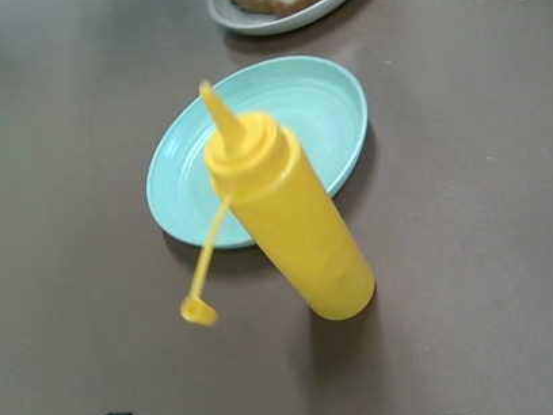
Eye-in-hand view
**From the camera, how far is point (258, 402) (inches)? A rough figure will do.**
Estimated at 13 inches.

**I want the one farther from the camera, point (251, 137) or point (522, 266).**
Point (522, 266) is farther.

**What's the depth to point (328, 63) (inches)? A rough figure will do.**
Its depth is about 18 inches.

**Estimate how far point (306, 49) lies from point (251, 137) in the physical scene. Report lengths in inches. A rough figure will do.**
Roughly 13 inches.

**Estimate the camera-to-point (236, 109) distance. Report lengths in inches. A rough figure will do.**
It's 19 inches away.

